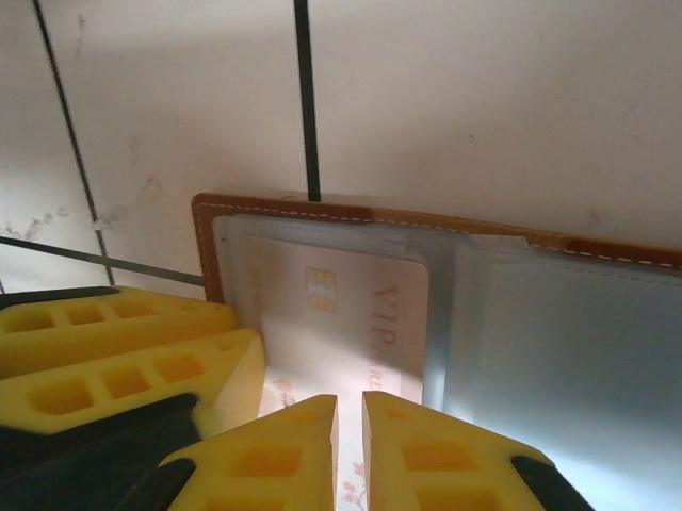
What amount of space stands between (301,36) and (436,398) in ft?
0.30

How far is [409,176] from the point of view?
3.81 inches

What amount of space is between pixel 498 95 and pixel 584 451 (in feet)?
0.25

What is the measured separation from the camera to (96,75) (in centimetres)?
13.3

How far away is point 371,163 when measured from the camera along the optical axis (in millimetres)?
100

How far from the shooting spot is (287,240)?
108mm

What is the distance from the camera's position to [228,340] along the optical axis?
4.36 inches

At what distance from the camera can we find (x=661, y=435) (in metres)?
0.08

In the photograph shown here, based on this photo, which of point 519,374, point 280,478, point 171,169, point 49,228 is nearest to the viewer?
point 280,478

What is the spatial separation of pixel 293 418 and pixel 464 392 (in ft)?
0.14

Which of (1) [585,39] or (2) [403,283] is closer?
(1) [585,39]

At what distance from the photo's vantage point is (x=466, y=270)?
8.9 cm

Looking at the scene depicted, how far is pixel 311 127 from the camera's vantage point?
4.10 inches

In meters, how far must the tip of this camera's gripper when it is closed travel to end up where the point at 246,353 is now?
0.03

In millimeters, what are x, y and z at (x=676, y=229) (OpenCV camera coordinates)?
(62, -6, 76)

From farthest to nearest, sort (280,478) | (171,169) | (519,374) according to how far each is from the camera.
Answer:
(171,169) > (519,374) > (280,478)

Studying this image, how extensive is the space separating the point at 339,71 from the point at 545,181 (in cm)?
5.1

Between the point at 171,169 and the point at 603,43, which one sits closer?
the point at 603,43

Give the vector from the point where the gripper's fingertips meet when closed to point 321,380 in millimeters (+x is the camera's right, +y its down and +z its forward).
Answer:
(-7, -1, 23)

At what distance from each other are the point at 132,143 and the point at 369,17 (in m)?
0.09

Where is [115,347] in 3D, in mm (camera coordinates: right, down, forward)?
(-57, 22, 106)

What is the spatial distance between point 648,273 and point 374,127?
0.205 ft

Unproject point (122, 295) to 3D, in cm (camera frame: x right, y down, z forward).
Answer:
(-6.3, 1.0, 12.1)

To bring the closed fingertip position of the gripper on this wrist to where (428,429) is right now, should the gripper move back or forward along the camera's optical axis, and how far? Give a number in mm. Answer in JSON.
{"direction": "back", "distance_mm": 21}

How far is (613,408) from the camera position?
0.08 metres

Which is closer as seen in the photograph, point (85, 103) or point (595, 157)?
point (595, 157)

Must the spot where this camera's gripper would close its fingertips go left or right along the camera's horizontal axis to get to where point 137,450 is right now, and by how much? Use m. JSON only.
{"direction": "left", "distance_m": 0.039}
